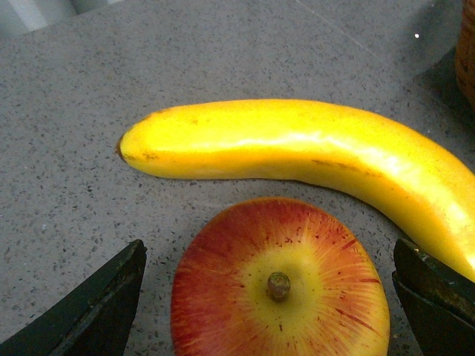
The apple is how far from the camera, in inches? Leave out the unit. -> 3.1
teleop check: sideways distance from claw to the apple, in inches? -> right: 0.1
